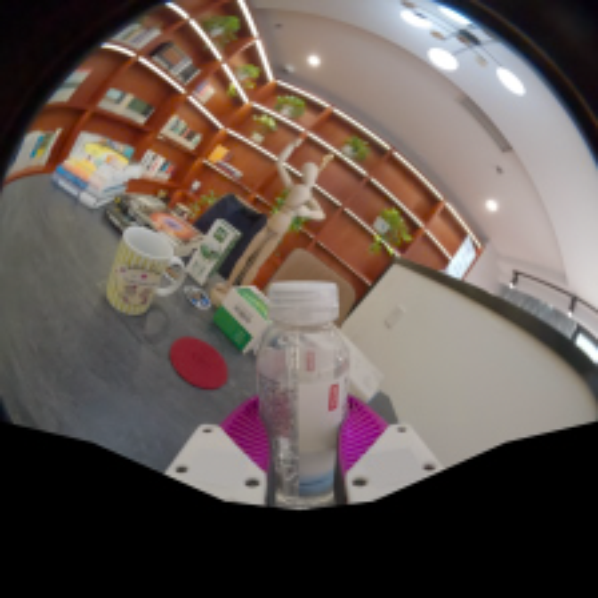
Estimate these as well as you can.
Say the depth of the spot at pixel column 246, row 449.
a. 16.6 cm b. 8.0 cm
b.
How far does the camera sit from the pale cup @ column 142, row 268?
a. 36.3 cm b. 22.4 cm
b.
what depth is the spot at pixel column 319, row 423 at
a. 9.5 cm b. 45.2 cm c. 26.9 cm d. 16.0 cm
a.
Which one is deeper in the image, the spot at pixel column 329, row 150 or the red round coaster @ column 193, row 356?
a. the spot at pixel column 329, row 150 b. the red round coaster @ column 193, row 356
a.
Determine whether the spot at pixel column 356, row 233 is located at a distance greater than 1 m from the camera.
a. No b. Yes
b.
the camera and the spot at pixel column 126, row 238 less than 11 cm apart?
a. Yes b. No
b.
